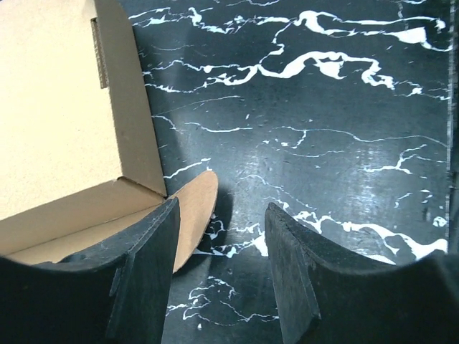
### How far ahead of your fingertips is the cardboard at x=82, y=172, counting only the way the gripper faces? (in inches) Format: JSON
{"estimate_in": 0.8}

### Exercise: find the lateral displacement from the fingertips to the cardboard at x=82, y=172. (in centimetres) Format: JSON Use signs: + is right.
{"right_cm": -7.9}

